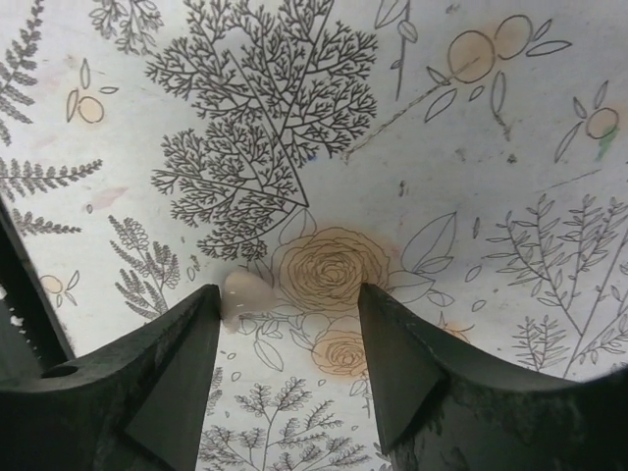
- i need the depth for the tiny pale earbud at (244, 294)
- About 0.153 m.
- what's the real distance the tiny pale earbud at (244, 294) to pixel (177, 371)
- About 0.060 m.
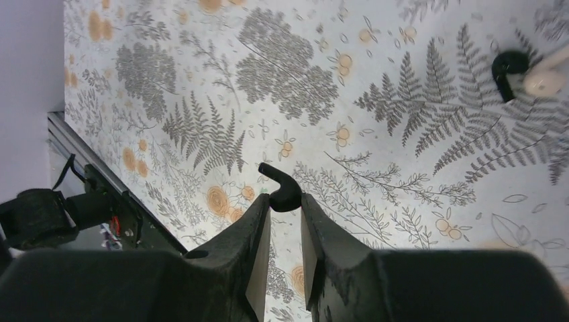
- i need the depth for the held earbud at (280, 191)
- About 0.147 m.
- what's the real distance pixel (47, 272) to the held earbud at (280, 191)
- About 0.118 m.
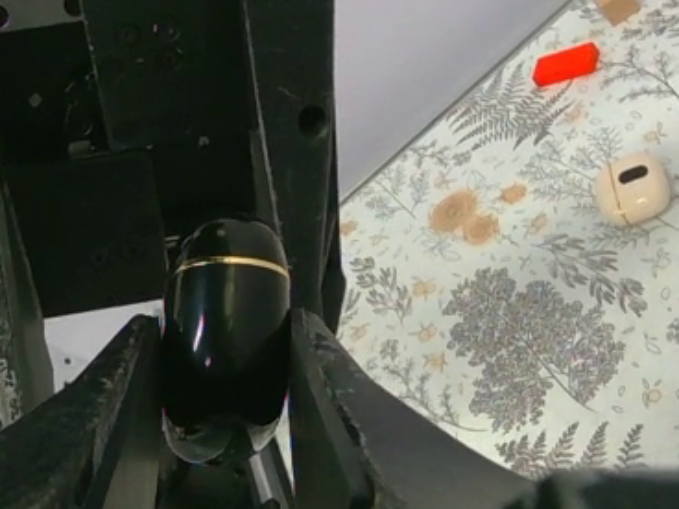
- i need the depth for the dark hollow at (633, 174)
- About 0.567 m.
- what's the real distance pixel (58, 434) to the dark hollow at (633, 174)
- About 0.538 m.
